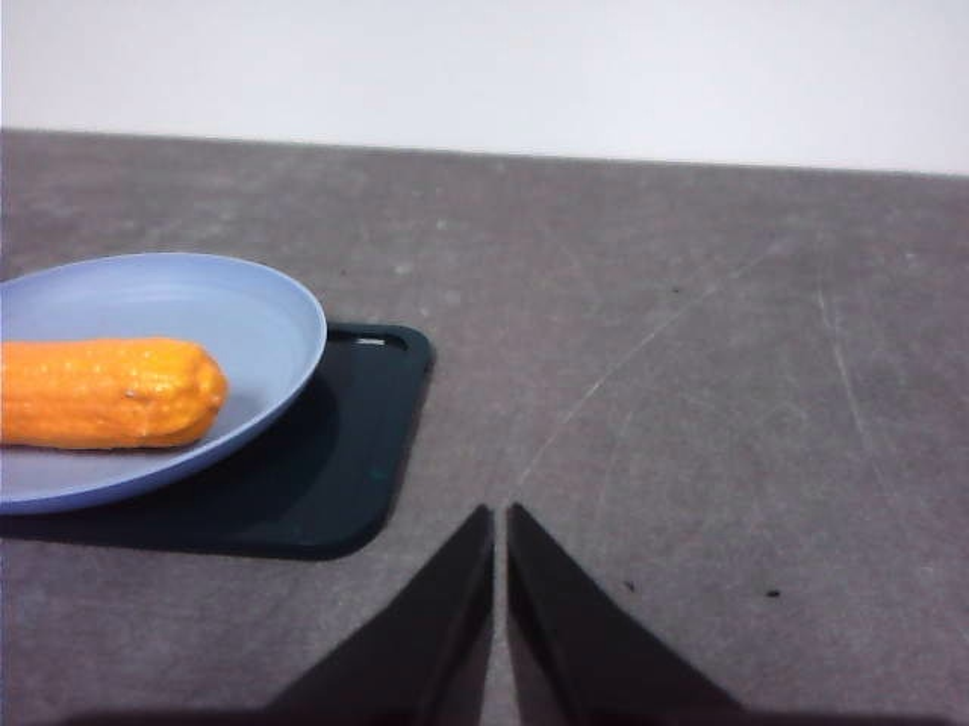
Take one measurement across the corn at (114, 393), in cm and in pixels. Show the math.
Actual span ≈ 4.5 cm
Edges: (114, 339), (114, 448)
Apparent span = 448 - 339 = 109 px
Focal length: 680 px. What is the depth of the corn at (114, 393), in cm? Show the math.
Depth = focal length * actual span / apparent span = 680 * 4.5 / 109 = 28.1 cm
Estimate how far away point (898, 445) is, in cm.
32.8
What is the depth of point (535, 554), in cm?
9.9
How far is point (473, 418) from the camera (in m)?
0.335
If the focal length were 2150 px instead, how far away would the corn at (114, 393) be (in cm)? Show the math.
Depth = focal length * actual span / apparent span = 2150 * 4.5 / 109 = 88.8 cm
